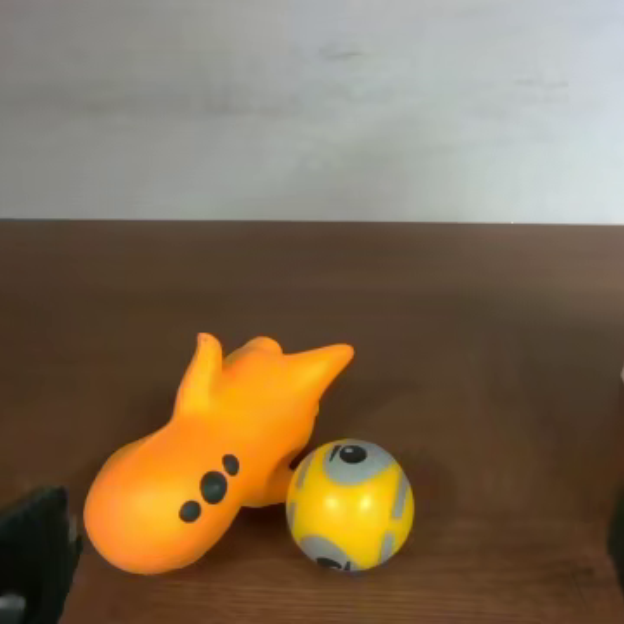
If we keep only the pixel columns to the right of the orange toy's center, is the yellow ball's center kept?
Yes
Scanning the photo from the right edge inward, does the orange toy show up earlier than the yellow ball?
No
